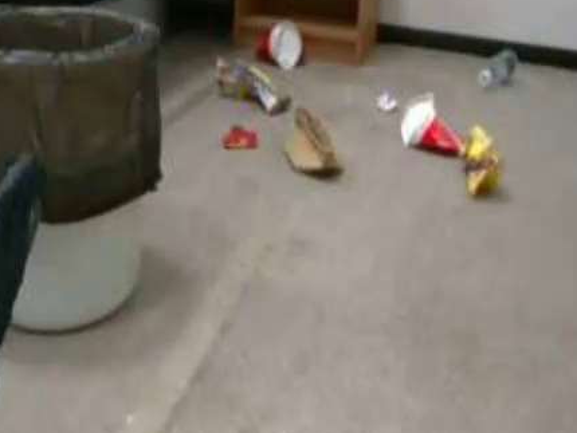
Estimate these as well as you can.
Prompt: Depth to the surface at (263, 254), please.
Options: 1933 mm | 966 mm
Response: 966 mm

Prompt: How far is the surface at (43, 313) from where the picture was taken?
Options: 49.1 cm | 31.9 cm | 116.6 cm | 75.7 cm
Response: 75.7 cm

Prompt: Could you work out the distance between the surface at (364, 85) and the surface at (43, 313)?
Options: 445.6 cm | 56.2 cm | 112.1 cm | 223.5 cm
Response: 112.1 cm

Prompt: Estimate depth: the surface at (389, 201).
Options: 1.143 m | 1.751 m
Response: 1.143 m

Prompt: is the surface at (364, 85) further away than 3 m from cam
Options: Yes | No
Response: No

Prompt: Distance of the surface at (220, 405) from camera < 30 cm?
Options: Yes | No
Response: No

